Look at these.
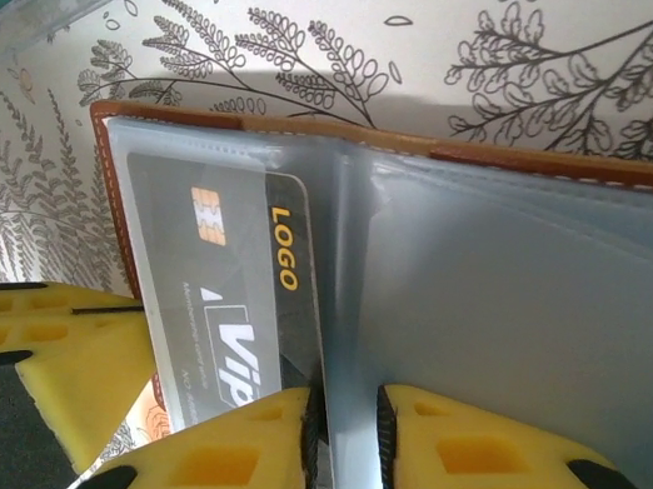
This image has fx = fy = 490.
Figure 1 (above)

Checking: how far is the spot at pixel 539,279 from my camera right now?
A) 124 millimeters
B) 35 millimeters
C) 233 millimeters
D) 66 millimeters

D

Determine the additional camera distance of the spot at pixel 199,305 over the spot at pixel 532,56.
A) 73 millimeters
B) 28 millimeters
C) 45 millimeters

C

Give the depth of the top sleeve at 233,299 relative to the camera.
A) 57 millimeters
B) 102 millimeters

B

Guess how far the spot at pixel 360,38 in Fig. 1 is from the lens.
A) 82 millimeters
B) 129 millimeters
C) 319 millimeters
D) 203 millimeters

A

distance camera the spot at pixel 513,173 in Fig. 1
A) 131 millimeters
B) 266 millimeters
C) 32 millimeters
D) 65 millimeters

D

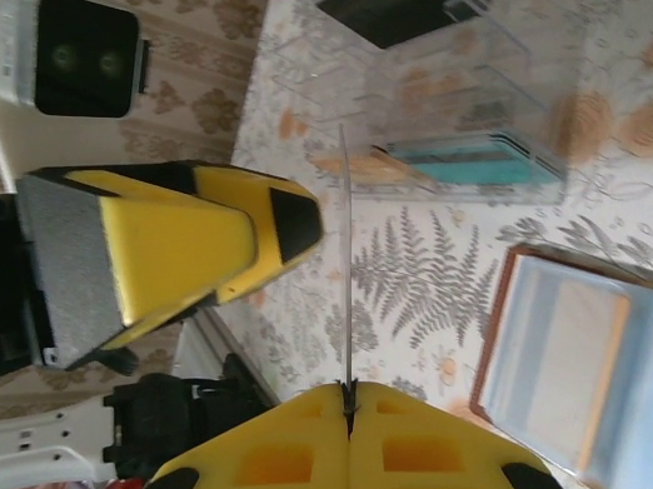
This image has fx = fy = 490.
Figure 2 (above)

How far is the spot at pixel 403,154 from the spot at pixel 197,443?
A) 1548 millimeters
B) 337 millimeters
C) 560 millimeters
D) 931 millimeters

B

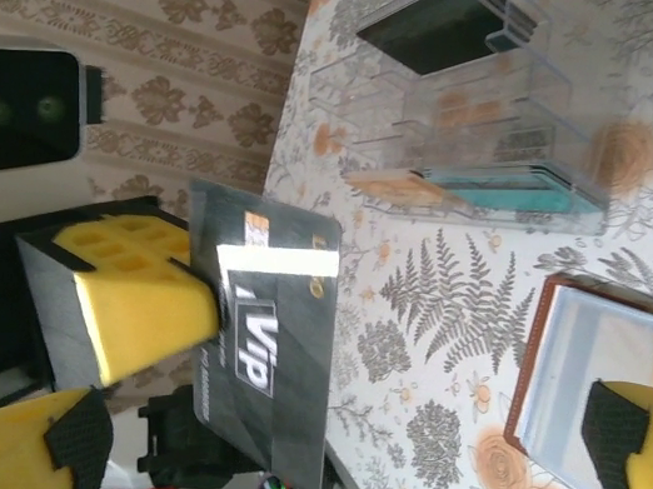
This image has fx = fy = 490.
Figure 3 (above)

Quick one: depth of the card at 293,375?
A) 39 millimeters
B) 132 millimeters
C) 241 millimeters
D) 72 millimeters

B

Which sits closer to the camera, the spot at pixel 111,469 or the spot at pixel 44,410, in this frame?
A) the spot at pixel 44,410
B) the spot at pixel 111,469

A

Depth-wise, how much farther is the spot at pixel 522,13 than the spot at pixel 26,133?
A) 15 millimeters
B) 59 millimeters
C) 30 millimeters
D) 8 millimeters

B

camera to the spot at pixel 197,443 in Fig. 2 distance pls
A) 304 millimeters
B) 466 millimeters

B

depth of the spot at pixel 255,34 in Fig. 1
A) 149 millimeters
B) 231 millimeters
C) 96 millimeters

C

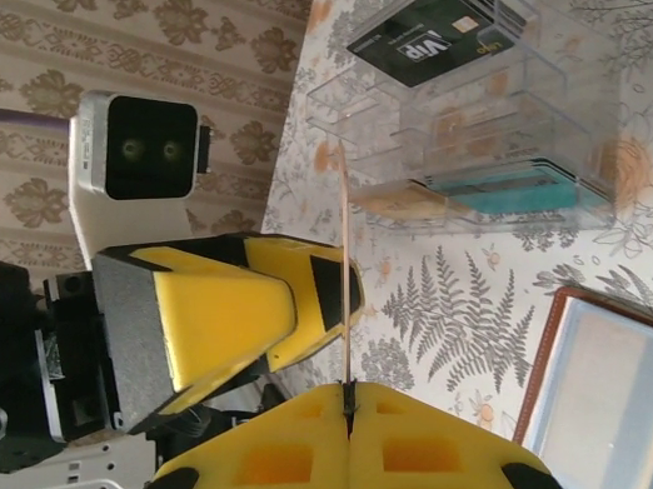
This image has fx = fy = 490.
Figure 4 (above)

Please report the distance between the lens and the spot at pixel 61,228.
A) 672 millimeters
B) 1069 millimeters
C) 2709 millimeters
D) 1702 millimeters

A

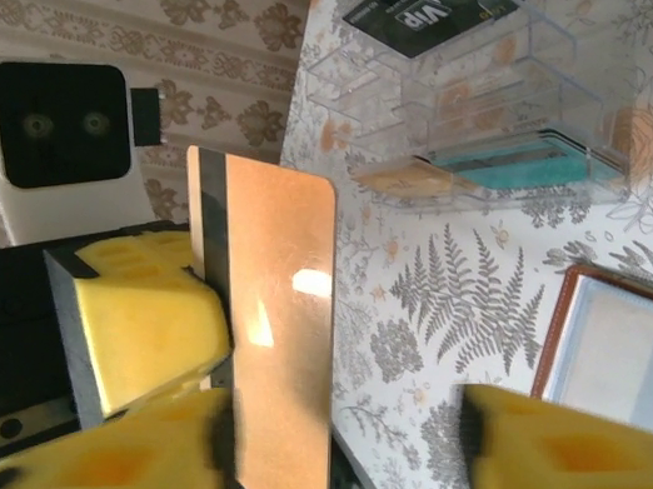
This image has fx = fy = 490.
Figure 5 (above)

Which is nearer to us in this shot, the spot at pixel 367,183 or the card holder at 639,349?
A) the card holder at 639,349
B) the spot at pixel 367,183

A

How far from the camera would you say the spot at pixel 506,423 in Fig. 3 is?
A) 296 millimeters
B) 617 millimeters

A

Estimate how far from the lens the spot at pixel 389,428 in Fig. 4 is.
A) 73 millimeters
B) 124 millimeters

A

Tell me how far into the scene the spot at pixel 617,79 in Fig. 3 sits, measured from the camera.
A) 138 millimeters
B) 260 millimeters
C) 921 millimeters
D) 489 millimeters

B

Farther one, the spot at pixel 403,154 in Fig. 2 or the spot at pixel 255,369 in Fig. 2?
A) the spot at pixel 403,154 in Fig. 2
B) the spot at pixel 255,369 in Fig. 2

B

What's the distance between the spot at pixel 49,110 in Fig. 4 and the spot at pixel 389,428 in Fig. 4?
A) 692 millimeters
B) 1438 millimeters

A

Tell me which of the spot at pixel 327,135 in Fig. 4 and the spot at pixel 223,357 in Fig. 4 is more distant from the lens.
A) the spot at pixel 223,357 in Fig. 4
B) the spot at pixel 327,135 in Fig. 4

B

